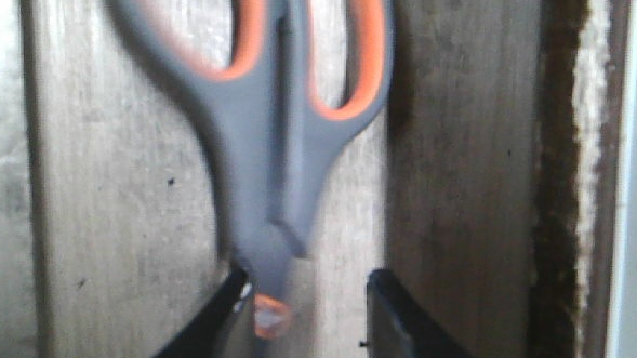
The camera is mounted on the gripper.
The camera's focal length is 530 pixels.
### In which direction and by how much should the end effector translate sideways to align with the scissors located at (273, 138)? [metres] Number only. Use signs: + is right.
-0.014

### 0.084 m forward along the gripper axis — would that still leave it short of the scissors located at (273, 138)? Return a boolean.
False

